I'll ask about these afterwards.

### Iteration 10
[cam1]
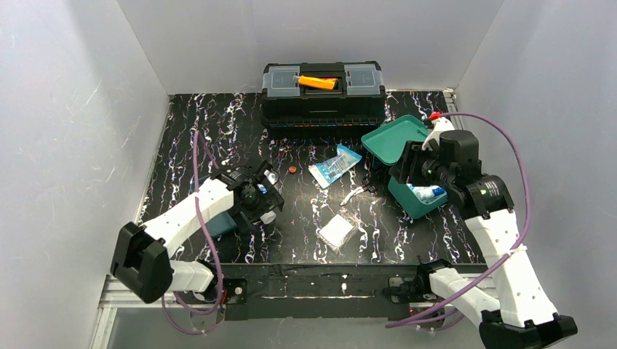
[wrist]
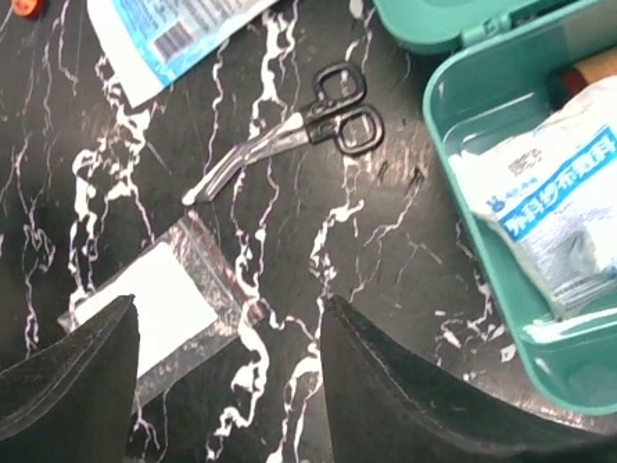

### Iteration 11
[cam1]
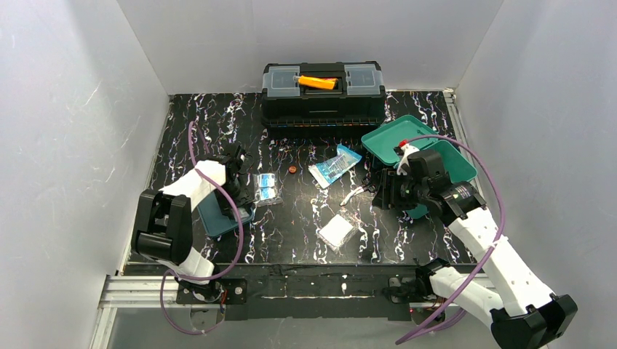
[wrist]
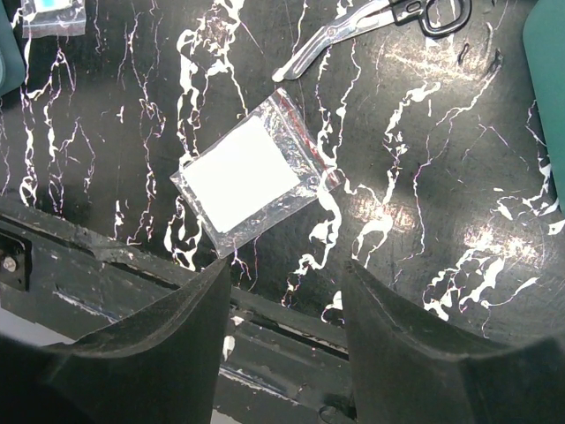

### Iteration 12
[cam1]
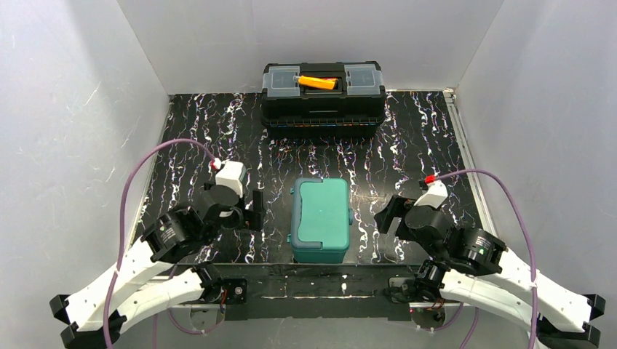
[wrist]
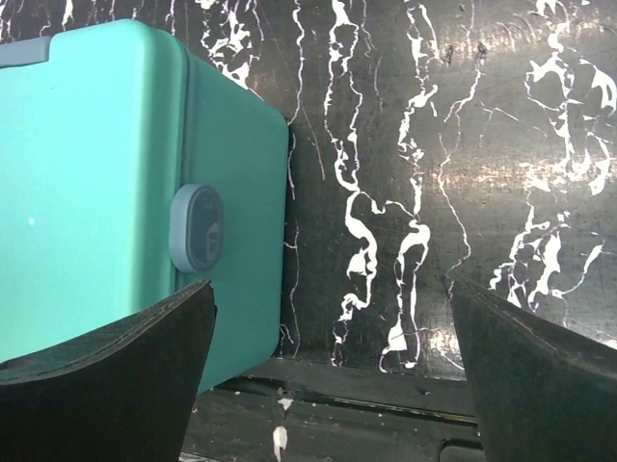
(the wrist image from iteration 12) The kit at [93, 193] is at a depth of 21.7 cm.
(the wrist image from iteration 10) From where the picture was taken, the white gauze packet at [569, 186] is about 32.7 cm away.
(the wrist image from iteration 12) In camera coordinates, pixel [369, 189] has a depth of 31.4 cm.
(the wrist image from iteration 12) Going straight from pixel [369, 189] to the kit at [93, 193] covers 18.2 cm.
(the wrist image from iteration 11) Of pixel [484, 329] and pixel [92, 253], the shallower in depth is pixel [484, 329].
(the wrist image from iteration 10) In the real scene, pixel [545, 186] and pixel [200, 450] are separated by 27.7 cm, point to point.
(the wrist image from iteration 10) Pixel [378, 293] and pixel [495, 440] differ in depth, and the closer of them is pixel [495, 440].
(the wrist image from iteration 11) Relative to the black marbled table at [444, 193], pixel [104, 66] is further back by 8.8 cm.
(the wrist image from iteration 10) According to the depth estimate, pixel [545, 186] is 32.6 cm from the camera.
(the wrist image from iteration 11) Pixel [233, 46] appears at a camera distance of 31.2 cm.
